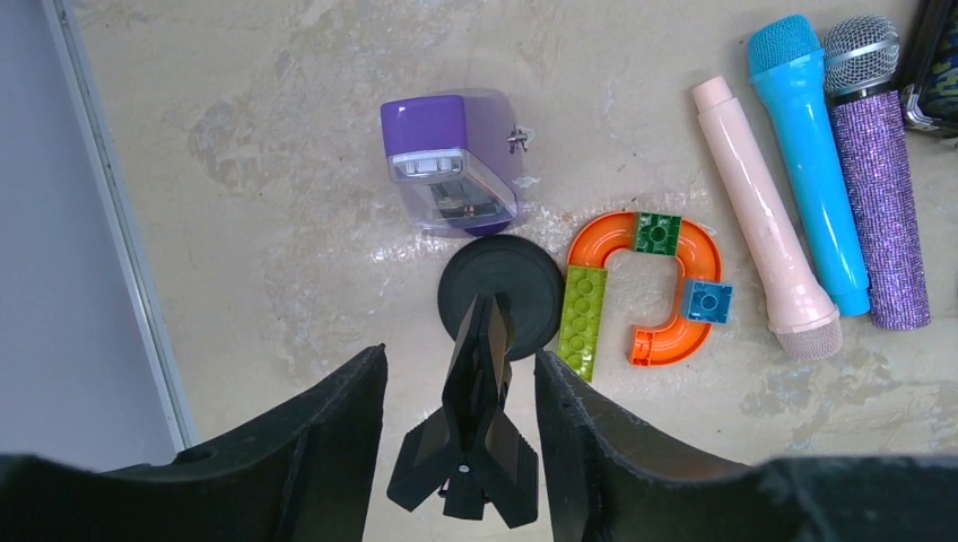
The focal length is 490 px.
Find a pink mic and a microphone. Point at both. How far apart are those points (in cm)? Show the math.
Pink mic: pixel (803, 311), depth ~ 36.7 cm
Microphone: pixel (863, 38), depth ~ 33.8 cm
Difference in the image plane ~ 19.5 cm
Depth difference = 36.7 - 33.8 = 2.9 cm
Straight-line distance = sqrt(difference in the image plane**2 + depth difference**2) = sqrt(19.5**2 + 2.9**2) = 19.7 cm
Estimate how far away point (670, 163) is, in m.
0.401
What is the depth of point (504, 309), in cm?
40.1
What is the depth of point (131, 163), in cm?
43.2
